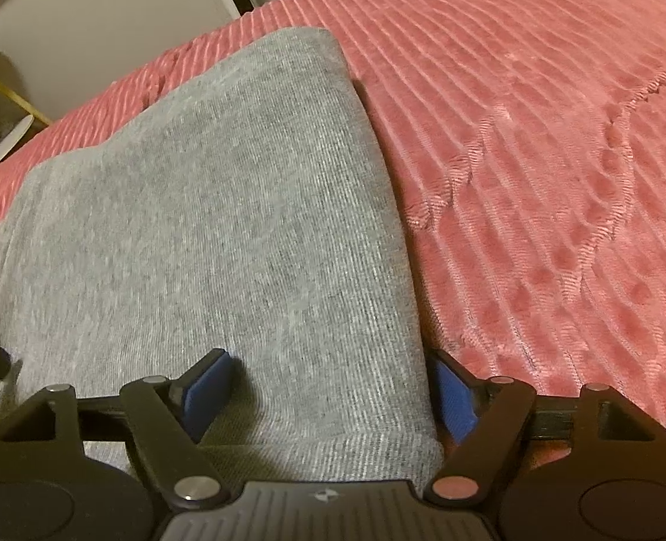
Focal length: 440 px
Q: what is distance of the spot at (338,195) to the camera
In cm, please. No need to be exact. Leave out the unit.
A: 16
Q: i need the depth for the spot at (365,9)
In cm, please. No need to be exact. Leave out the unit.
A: 35
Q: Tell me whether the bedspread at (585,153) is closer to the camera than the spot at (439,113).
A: yes
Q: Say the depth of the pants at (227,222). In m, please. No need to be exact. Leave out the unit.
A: 0.18
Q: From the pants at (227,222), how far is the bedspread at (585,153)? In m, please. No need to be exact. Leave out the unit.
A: 0.17
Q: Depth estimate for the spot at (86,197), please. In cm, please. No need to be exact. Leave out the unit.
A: 23
